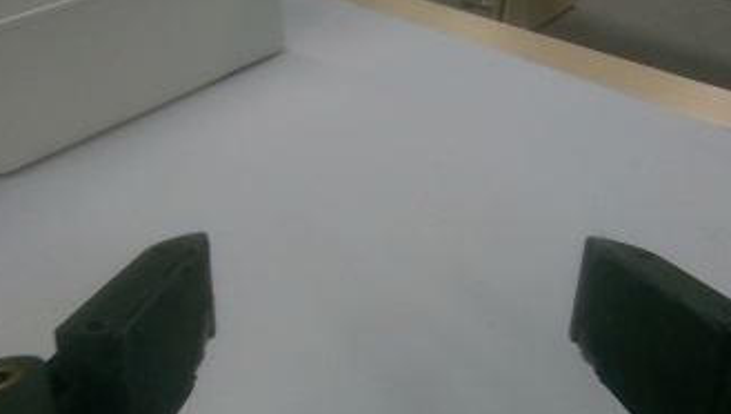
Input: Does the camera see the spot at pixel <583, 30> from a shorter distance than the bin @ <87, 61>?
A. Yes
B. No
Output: B
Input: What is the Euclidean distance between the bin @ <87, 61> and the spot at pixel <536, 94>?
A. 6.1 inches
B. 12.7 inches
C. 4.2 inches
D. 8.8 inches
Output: B
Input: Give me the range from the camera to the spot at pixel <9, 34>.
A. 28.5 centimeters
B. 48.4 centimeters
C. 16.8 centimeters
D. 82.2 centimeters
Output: A
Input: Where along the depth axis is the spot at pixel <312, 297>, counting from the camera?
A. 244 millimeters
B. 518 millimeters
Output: A
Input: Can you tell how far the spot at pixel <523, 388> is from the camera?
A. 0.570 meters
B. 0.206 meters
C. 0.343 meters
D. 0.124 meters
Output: B
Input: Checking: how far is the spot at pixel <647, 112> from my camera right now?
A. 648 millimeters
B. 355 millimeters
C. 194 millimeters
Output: B
